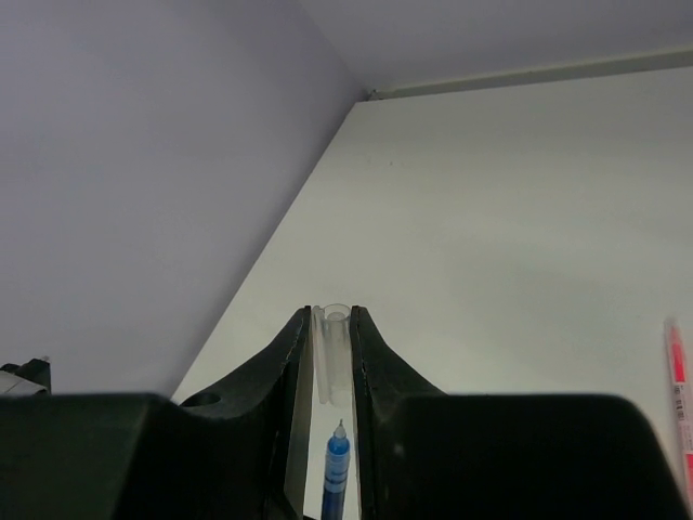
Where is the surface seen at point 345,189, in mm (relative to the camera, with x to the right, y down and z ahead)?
(-4, -117, 675)

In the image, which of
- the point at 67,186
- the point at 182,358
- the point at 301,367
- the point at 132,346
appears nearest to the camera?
the point at 301,367

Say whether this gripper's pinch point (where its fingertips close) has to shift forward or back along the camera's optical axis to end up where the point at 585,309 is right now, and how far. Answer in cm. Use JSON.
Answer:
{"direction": "forward", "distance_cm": 21.6}

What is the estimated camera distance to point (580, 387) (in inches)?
13.24

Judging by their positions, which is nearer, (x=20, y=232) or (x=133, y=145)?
(x=20, y=232)

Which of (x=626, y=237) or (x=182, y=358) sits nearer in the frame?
(x=626, y=237)

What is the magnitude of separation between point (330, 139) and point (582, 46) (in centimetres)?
42.5

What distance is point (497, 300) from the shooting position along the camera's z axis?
420mm

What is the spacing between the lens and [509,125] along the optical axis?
0.534 m

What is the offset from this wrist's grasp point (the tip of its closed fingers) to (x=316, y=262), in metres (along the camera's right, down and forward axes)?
(-0.041, -0.020, 0.476)

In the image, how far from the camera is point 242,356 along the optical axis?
2.023 feet

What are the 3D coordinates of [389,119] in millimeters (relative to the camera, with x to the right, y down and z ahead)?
(67, -237, 706)

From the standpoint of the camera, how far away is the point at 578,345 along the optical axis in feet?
1.160

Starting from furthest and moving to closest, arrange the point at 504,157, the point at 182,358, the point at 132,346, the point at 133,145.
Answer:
the point at 182,358
the point at 132,346
the point at 133,145
the point at 504,157

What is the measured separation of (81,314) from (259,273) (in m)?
0.258

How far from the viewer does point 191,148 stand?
64.6 cm

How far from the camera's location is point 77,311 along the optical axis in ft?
1.931

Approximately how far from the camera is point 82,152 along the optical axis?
559 millimetres

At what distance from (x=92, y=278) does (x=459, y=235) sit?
498 mm

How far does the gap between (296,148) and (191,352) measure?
0.391m

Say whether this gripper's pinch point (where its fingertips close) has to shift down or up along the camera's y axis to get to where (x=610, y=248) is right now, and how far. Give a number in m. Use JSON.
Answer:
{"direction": "up", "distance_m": 0.032}

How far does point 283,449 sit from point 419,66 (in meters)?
0.735

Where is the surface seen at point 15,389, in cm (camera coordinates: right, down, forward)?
(-14.6, 5.5, 18.6)

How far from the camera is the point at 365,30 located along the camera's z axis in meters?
0.696

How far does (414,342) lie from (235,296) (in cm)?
36.5

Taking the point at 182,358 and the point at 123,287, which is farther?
the point at 182,358

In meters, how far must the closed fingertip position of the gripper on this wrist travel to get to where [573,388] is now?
0.277
